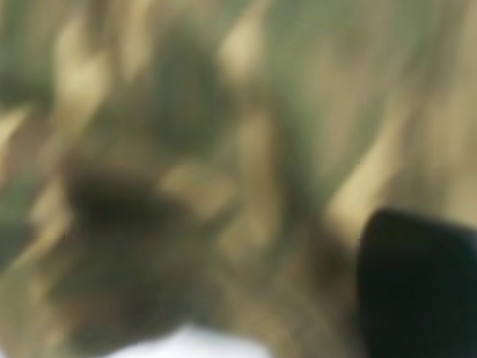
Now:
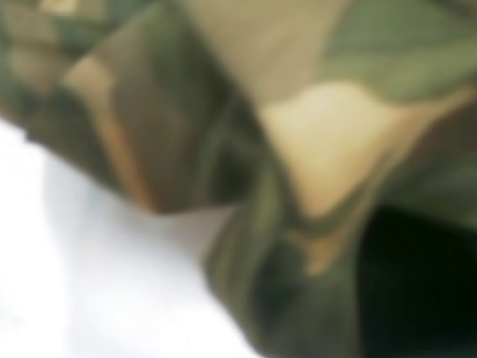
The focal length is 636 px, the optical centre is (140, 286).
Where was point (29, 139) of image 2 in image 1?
out of view
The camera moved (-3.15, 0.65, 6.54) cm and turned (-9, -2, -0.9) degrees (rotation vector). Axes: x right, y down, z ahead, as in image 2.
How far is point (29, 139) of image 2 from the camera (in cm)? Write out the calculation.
Match in image 1: out of view, so can't triangulate
Depth ≈ 15.6 cm
